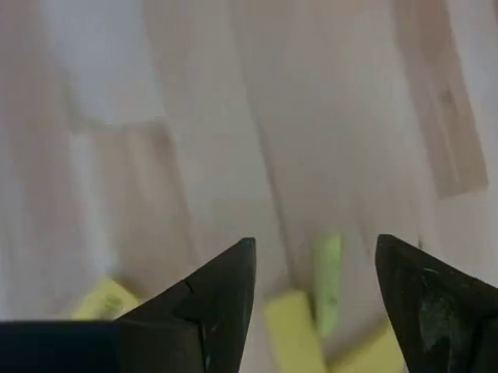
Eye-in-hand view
Operator question: how far should I jog the arm left/right and up/down to center on the yellow eraser located at [291, 326]? Roughly is fine.
0.01 m left and 0.06 m down.
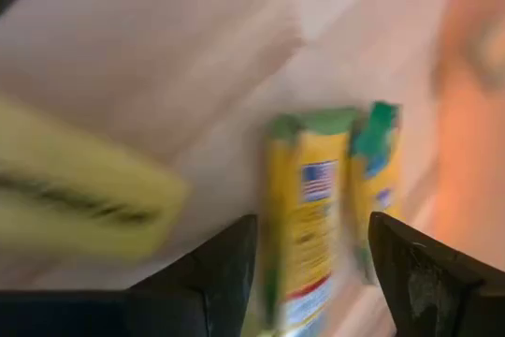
Operator question: how far should I jog the arm left/right and up/down to center on the pale yellow rectangular eraser-like block? Roughly is fine.
0.05 m left and 0.03 m up.
